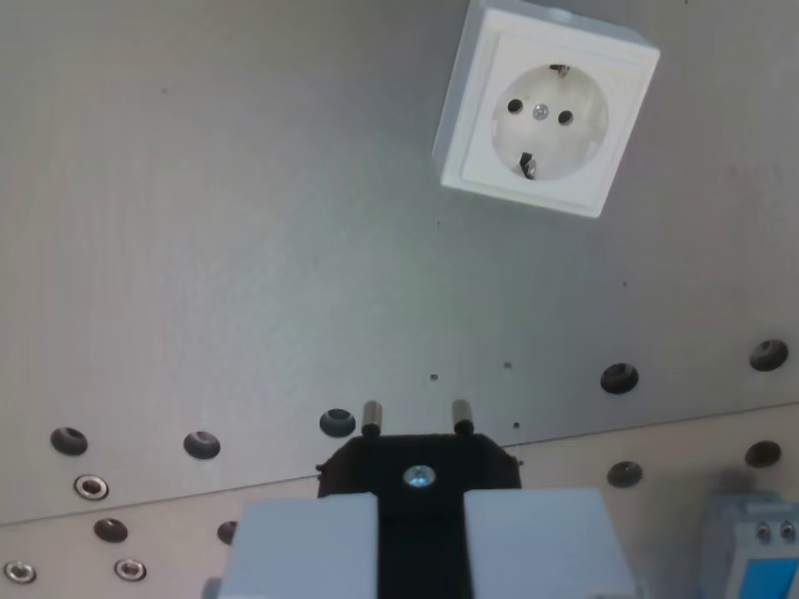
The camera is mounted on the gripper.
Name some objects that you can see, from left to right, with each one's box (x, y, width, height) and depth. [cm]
metal screw: [4, 562, 32, 22]; 43.3 cm
metal screw: [74, 474, 35, 26]; 40.3 cm
metal screw: [114, 558, 32, 24]; 43.1 cm
white power socket: [433, 0, 226, 217]; 27.4 cm
metal screw: [757, 523, 13, 20]; 37.0 cm

